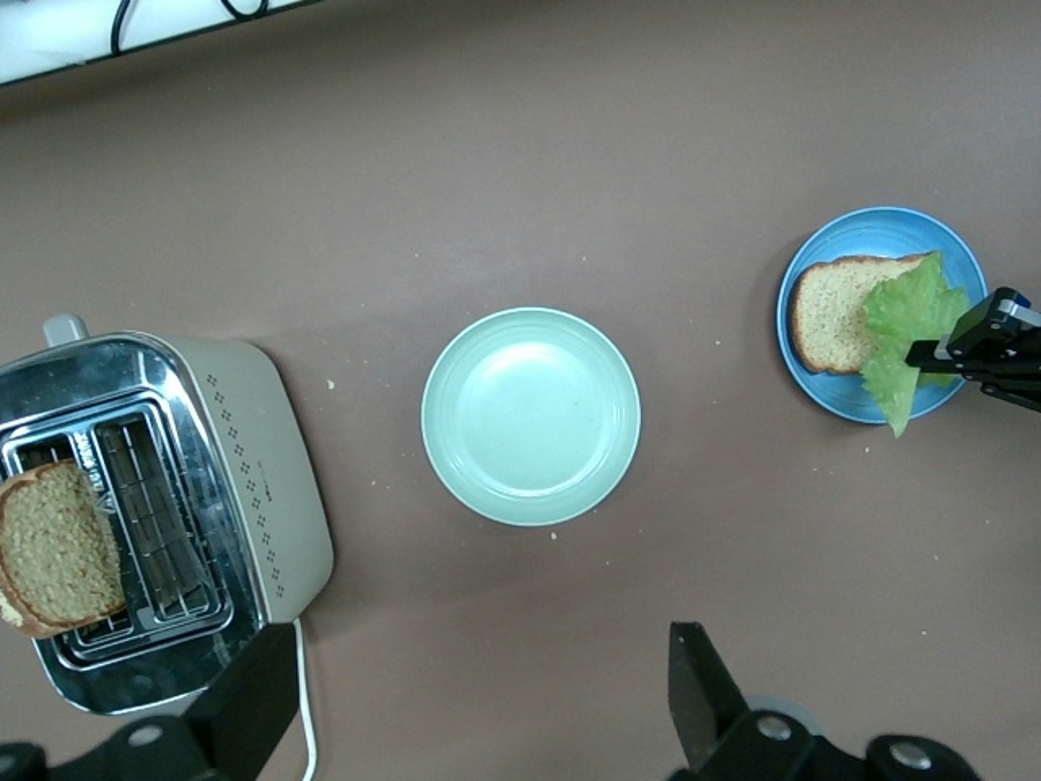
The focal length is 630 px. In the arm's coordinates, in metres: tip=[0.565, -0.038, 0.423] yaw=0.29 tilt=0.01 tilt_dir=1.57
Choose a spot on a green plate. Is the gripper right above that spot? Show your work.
Green plate: at (529, 399)
Spot straight below the gripper: (514, 429)
Error right in the image ≈ 0.015 m
Error up in the image ≈ 0.028 m
Image right, in the arm's axes = (cos(yaw), sin(yaw)) = (cos(0.29), sin(0.29)) = (0.958, 0.286)
Image up, in the arm's axes = (-sin(yaw), cos(yaw)) = (-0.286, 0.958)
Move = error right × image right + error up × image up = 0.015 × (0.958, 0.286) + 0.028 × (-0.286, 0.958) = (0.006, 0.031) m
Target = tip + move = (0.565, -0.038) + (0.006, 0.031) = (0.571, -0.007) m
Distance to move = √(0.006² + 0.031²) = 0.032 m
Lined up (within 0.02 m)? 0.032 ≥ 0.02, so no
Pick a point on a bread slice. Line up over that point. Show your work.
Bread slice: at (59, 554)
Spot straight below the gripper: (514, 429)
Error right in the image ≈ -0.288 m
Error up in the image ≈ -0.049 m
Image right, in the arm's axes = (cos(yaw), sin(yaw)) = (cos(0.29), sin(0.29)) = (0.958, 0.286)
Image up, in the arm's axes = (-sin(yaw), cos(yaw)) = (-0.286, 0.958)
Move = error right × image right + error up × image up = -0.288 × (0.958, 0.286) + (-0.049) × (-0.286, 0.958) = (-0.262, -0.129) m
Target = tip + move = (0.565, -0.038) + (-0.262, -0.129) = (0.303, -0.167) m
Distance to move = √((-0.262)² + (-0.129)²) = 0.292 m
Lined up already (within 0.02 m)? 0.292 ≥ 0.02, so no
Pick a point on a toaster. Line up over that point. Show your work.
Toaster: at (179, 427)
Spot straight below the gripper: (514, 429)
Error right in the image ≈ -0.216 m
Error up in the image ≈ 0.029 m
Image right, in the arm's axes = (cos(yaw), sin(yaw)) = (cos(0.29), sin(0.29)) = (0.958, 0.286)
Image up, in the arm's axes = (-sin(yaw), cos(yaw)) = (-0.286, 0.958)
Move = error right × image right + error up × image up = -0.216 × (0.958, 0.286) + 0.029 × (-0.286, 0.958) = (-0.215, -0.034) m
Target = tip + move = (0.565, -0.038) + (-0.215, -0.034) = (0.350, -0.072) m
Distance to move = √((-0.215)² + (-0.034)²) = 0.218 m
Lined up already (within 0.02 m)? 0.218 ≥ 0.02, so no
